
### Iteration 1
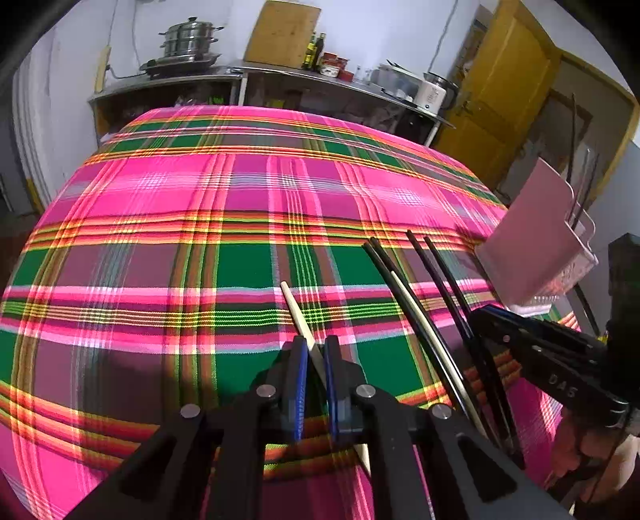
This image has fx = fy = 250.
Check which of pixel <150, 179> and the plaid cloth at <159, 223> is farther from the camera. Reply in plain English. Pixel <150, 179>, I'd say.
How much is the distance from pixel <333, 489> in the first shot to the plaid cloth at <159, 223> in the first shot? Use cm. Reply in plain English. approx 19.9 centimetres

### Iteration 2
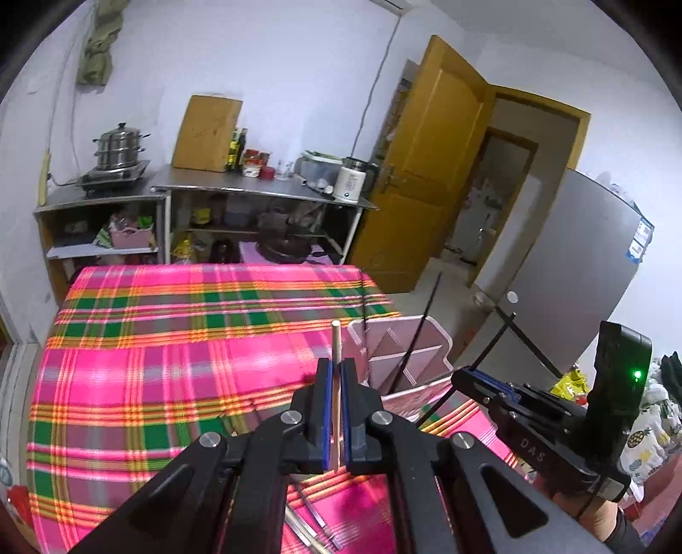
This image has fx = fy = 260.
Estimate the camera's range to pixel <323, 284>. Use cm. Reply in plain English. Pixel <323, 284> sits about 64.8 centimetres away.
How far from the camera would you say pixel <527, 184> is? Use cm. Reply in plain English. About 214.6 centimetres from the camera.
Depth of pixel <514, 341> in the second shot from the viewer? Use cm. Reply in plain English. Roughly 100.2 centimetres from the viewpoint.

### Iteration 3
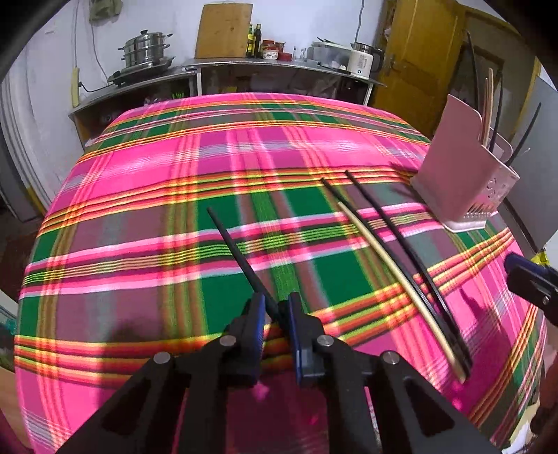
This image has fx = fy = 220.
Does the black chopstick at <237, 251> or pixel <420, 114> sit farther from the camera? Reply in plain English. Pixel <420, 114>.
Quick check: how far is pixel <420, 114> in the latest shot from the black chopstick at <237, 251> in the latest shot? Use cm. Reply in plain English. Approximately 204.2 centimetres.
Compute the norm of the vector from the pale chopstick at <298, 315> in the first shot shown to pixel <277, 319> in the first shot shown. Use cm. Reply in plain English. Estimated: 1.2 centimetres.
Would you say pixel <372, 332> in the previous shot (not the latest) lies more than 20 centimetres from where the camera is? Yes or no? yes
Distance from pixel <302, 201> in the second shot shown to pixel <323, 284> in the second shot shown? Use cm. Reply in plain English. Best guess: 103.7 centimetres.
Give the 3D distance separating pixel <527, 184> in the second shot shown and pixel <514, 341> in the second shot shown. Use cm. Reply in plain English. About 227.0 centimetres.
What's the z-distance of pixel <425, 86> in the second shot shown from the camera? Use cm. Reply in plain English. It's 111.6 centimetres away.
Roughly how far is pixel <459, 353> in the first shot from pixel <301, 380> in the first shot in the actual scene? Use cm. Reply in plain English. The distance is about 12.8 centimetres.
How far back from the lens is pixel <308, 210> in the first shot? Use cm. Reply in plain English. Approximately 19.9 centimetres.
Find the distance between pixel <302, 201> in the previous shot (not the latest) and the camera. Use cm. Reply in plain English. Close to 150.6 centimetres.
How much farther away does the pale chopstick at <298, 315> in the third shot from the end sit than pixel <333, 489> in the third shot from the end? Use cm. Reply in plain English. Something like 5.2 centimetres.
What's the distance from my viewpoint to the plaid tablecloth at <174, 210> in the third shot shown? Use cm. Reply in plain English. 16.4 centimetres from the camera.
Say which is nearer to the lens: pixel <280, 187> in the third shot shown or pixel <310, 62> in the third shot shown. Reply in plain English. Pixel <280, 187> in the third shot shown is in front.
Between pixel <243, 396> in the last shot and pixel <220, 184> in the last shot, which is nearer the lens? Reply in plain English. Going with pixel <243, 396> in the last shot.
